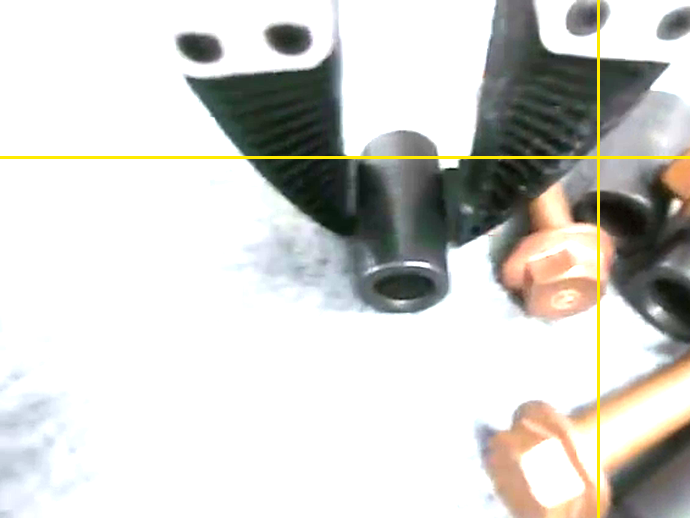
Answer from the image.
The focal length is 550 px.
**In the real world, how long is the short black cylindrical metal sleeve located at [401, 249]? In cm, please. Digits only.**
4.0

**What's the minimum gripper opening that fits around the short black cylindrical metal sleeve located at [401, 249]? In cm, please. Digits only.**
1.8

